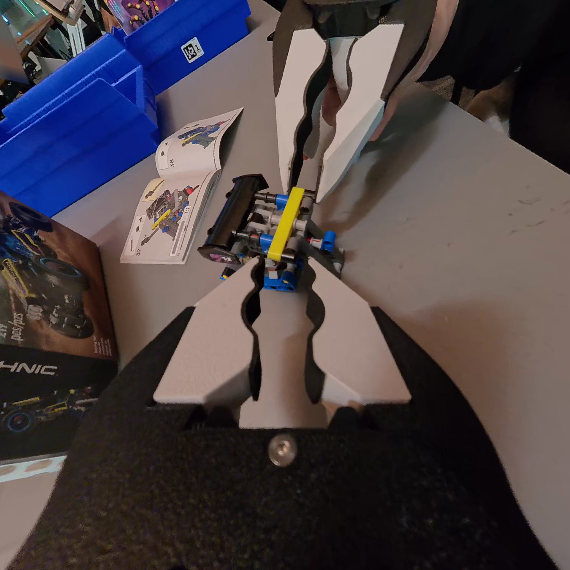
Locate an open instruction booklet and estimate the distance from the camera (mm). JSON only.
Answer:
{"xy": [179, 200], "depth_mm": 286}

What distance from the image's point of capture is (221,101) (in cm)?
38.4

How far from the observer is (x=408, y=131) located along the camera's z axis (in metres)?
0.227

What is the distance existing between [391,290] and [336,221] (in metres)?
0.079

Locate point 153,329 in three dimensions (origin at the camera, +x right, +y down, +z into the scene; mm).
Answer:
(-127, 42, 230)

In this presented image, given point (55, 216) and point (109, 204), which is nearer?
point (109, 204)

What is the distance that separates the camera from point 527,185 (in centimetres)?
16.9

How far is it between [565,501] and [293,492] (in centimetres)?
15.0

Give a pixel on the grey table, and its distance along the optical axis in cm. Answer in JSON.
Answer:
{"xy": [432, 246], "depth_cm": 17.4}

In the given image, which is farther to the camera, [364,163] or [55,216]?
[55,216]

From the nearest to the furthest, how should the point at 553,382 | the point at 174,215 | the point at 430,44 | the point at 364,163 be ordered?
the point at 553,382 → the point at 430,44 → the point at 364,163 → the point at 174,215

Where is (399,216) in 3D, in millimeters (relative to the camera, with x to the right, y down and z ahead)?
(92, -56, 193)

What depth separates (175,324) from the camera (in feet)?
0.286

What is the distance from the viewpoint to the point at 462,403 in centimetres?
6.3

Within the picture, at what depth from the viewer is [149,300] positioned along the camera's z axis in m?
0.249

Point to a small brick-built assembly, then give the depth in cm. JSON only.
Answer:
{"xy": [286, 222], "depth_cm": 14.7}

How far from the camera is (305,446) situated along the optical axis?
0.166 ft

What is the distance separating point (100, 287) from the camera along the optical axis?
0.883ft

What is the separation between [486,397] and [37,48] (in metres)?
5.027

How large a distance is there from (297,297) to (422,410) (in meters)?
0.137
